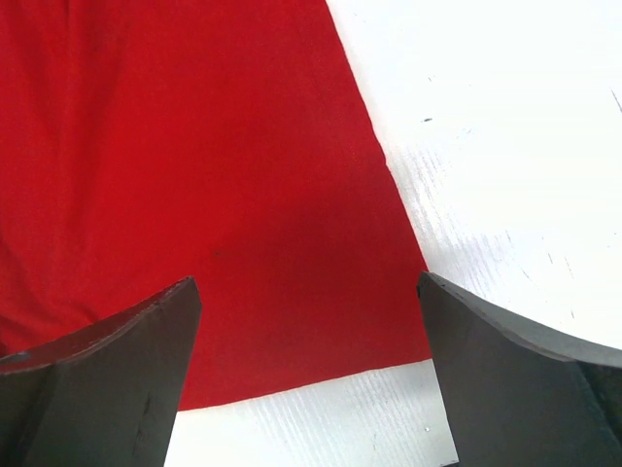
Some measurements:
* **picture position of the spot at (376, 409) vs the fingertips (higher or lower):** lower
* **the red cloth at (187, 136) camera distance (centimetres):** 23
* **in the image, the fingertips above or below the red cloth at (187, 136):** below
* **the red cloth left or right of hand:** left
